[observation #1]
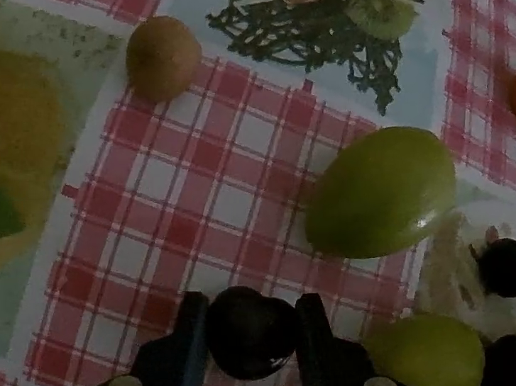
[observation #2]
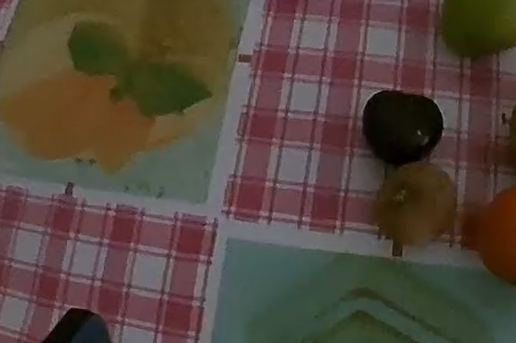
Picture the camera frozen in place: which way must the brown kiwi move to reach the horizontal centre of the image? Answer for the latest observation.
Left

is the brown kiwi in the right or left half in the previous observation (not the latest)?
Left

